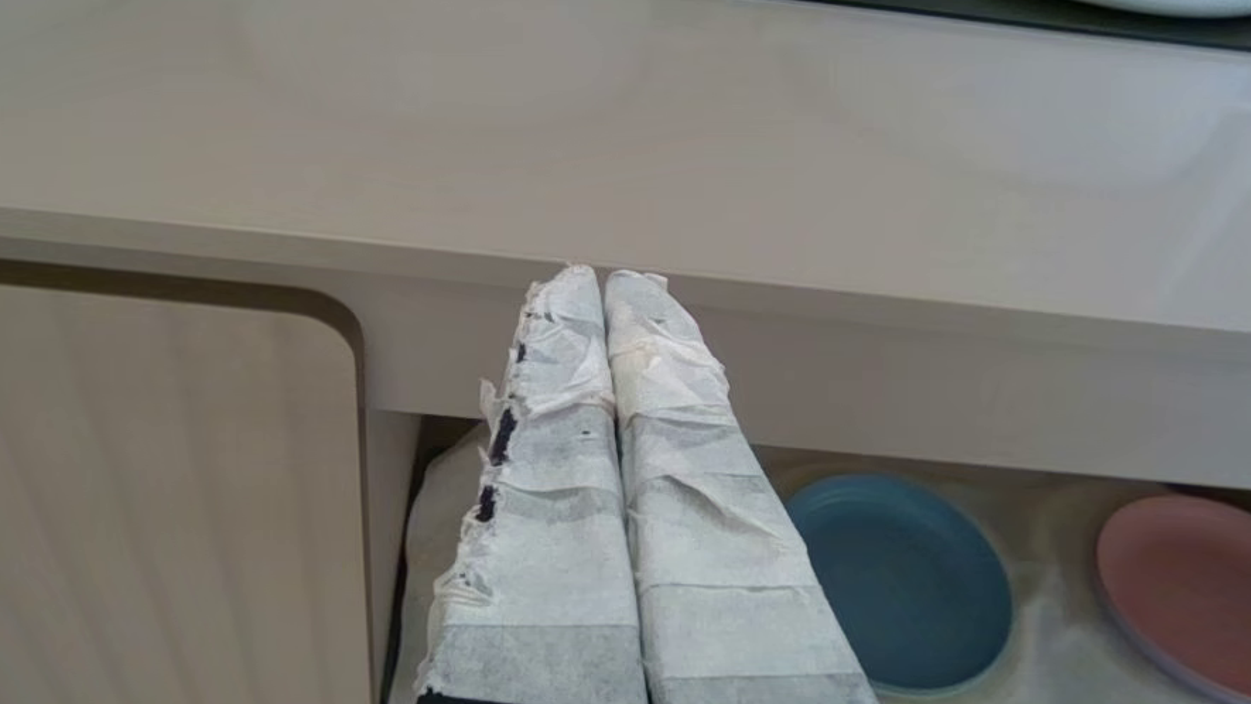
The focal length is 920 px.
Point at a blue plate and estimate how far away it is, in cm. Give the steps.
Location: (898, 581)
Edges: (861, 474), (965, 683)
Size in the image = sqrt((965 - 861)^2 + (683 - 474)^2) = 233 px
True size ≈ 18.3 cm
Depth = focal length * true size / size in the image = 920 * 18.3 / 233 = 72.3 cm
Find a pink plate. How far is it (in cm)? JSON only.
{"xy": [1229, 601], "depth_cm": 76.7}
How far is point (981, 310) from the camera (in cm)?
35.9
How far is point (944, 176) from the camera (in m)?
0.421
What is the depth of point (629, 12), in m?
0.506
